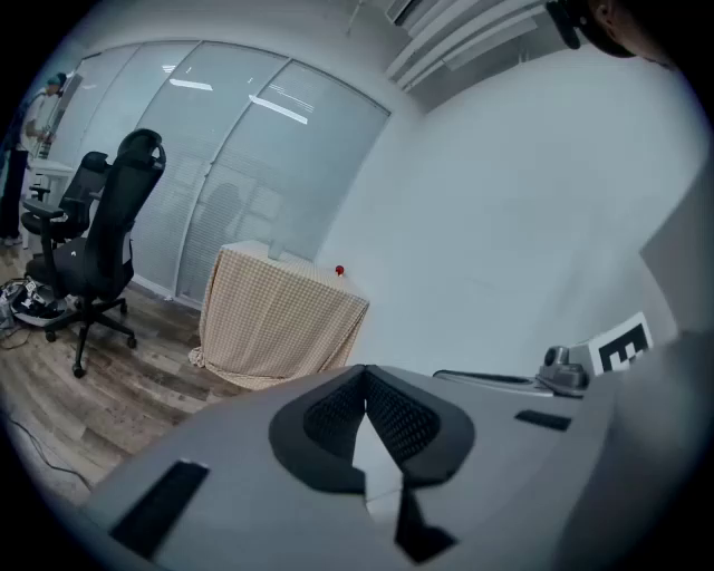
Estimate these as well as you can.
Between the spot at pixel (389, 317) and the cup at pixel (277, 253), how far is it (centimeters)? 65.7 cm.
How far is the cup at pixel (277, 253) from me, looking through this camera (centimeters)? 82.0 cm.
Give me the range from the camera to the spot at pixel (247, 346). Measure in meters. 0.780 m.
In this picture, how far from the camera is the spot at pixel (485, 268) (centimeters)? 46.4 cm.
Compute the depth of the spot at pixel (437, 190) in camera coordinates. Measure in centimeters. 67.7 cm.
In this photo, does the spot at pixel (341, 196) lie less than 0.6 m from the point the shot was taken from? No.
